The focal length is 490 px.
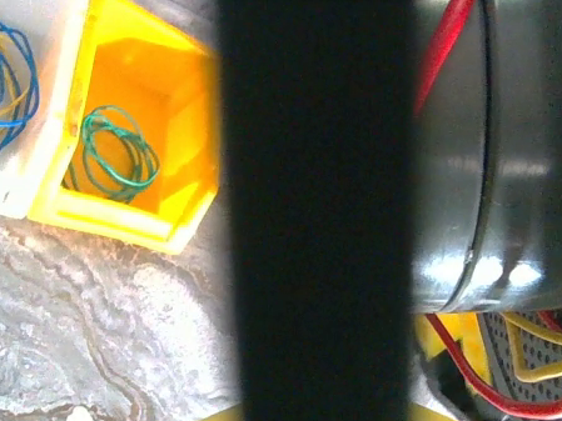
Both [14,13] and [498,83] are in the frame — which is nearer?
[498,83]

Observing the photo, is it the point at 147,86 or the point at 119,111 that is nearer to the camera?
the point at 119,111

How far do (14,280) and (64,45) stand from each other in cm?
17.0

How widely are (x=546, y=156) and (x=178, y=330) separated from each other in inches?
15.50

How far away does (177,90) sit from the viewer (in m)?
0.478

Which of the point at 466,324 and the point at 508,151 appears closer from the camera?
the point at 508,151

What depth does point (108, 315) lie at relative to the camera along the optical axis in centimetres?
39.2

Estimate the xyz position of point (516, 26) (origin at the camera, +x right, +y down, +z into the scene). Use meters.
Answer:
(0.035, -0.027, 0.071)

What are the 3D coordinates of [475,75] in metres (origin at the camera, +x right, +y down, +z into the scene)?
(0.029, -0.020, 0.071)

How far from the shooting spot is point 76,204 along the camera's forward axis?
0.359m

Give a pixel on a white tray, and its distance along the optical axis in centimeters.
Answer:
(59,26), 36.8 centimeters

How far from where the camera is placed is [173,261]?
17.54 inches

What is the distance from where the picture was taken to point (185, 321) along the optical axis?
0.435 m

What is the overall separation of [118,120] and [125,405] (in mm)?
231

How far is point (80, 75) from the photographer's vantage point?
0.352 meters

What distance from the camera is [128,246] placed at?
0.422 meters

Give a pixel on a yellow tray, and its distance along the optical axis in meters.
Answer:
(172, 89), 0.478 meters

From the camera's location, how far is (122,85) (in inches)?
18.16
